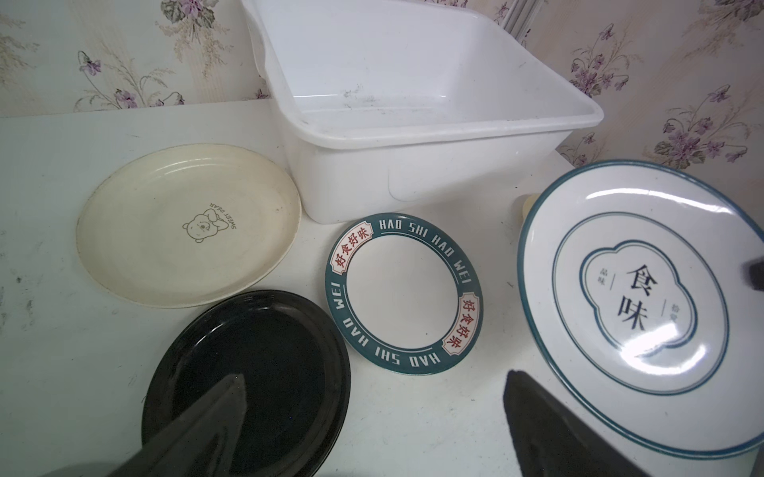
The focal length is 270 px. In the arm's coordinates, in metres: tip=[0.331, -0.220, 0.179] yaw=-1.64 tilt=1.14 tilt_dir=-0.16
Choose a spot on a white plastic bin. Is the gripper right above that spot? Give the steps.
White plastic bin: pixel (413, 140)
Going straight down, the gripper lands at: (336, 428)
Offset right in the image ~ 0.042 m
Offset up in the image ~ 0.192 m
Image right, in the arm's axes = (cos(yaw), sin(yaw)) = (cos(-1.64), sin(-1.64)) = (-0.069, -0.998)
Image up, in the arm's axes = (-sin(yaw), cos(yaw)) = (0.998, -0.069)
Move = offset right * image right + offset up * image up = 0.042 * (-0.069, -0.998) + 0.192 * (0.998, -0.069) = (0.189, -0.055) m
New position = tip + move = (0.331, -0.220) + (0.189, -0.055) = (0.520, -0.275) m
Distance to move = sqrt(0.189**2 + (-0.055)**2) = 0.197 m
Lined up (within 0.02 m)? 0.197 >= 0.02, so no
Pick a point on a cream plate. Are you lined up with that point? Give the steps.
Cream plate: pixel (186, 223)
Going straight down, the gripper lands at: (336, 428)
Offset right in the image ~ -0.177 m
Offset up in the image ~ 0.174 m
Image right, in the arm's axes = (cos(yaw), sin(yaw)) = (cos(-1.64), sin(-1.64)) = (-0.069, -0.998)
Image up, in the arm's axes = (-sin(yaw), cos(yaw)) = (0.998, -0.069)
Move = offset right * image right + offset up * image up = -0.177 * (-0.069, -0.998) + 0.174 * (0.998, -0.069) = (0.186, 0.165) m
New position = tip + move = (0.331, -0.220) + (0.186, 0.165) = (0.517, -0.055) m
Distance to move = sqrt(0.186**2 + 0.165**2) = 0.249 m
Lined up (within 0.02 m)? 0.249 >= 0.02, so no
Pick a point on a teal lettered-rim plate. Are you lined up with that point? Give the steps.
Teal lettered-rim plate: pixel (405, 297)
Going straight down, the gripper lands at: (336, 428)
Offset right in the image ~ 0.068 m
Offset up in the image ~ 0.117 m
Image right, in the arm's axes = (cos(yaw), sin(yaw)) = (cos(-1.64), sin(-1.64)) = (-0.069, -0.998)
Image up, in the arm's axes = (-sin(yaw), cos(yaw)) = (0.998, -0.069)
Move = offset right * image right + offset up * image up = 0.068 * (-0.069, -0.998) + 0.117 * (0.998, -0.069) = (0.112, -0.076) m
New position = tip + move = (0.331, -0.220) + (0.112, -0.076) = (0.443, -0.296) m
Distance to move = sqrt(0.112**2 + (-0.076)**2) = 0.135 m
Lined up (within 0.02 m)? 0.135 >= 0.02, so no
